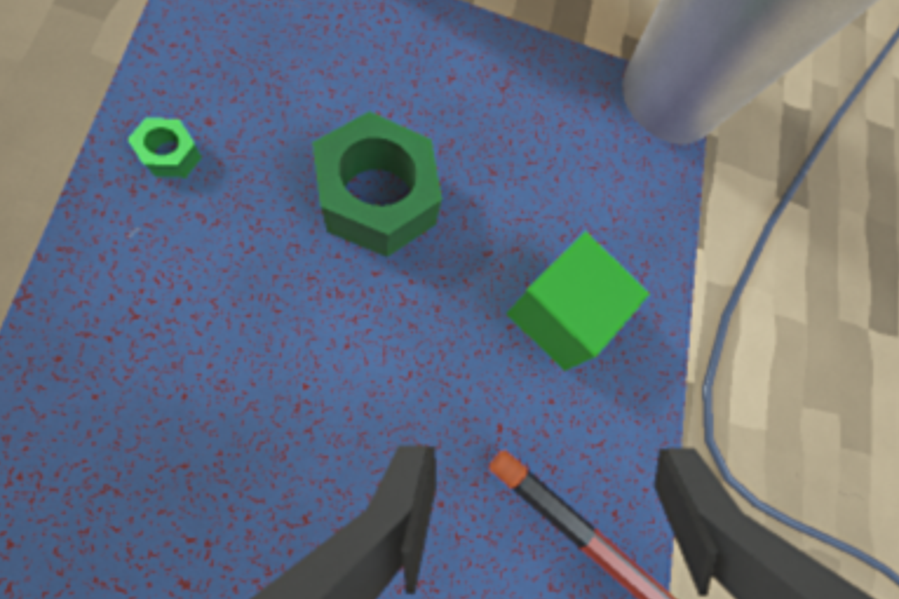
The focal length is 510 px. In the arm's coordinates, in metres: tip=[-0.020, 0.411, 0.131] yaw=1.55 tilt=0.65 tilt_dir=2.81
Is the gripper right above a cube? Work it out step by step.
Cube: pixel (578, 304)
Where the gripper would land, going straight down: (497, 462)
Offset right in the picture ≈ 0.021 m
Offset up in the picture ≈ 0.049 m
Picture right, in the arm's axes = (cos(yaw), sin(yaw)) = (cos(1.55), sin(1.55)) = (0.021, 1.000)
Picture up, in the arm's axes = (-sin(yaw), cos(yaw)) = (-1.000, 0.021)
Move = offset right × picture right + offset up × picture up = 0.021 × (0.021, 1.000) + 0.049 × (-1.000, 0.021) = (-0.049, 0.022) m
Goal = tip + move = (-0.020, 0.411) + (-0.049, 0.022) = (-0.069, 0.433) m
Distance to move = √((-0.049)² + 0.022²) = 0.054 m
Lined up (within 0.02 m)? 0.054 ≥ 0.02, so no
